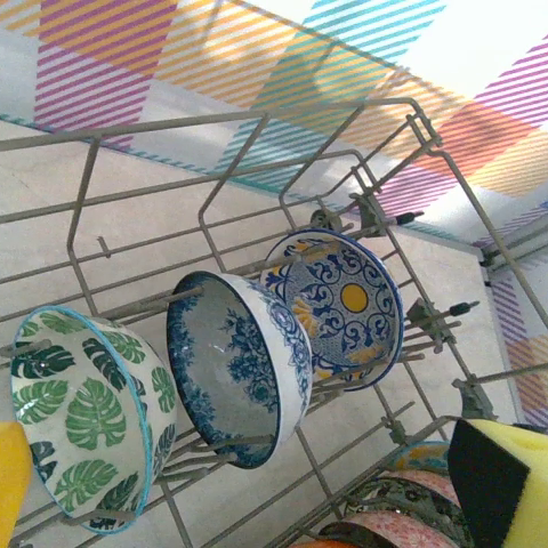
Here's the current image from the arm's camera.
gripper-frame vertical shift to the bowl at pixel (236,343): Down 10.7cm.
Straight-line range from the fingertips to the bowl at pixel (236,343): 21.9cm.
